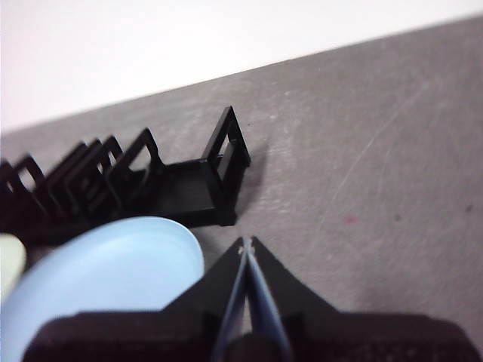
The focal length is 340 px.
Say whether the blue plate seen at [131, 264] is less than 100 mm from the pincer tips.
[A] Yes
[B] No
B
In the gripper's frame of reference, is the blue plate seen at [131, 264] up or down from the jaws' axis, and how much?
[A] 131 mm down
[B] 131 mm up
A
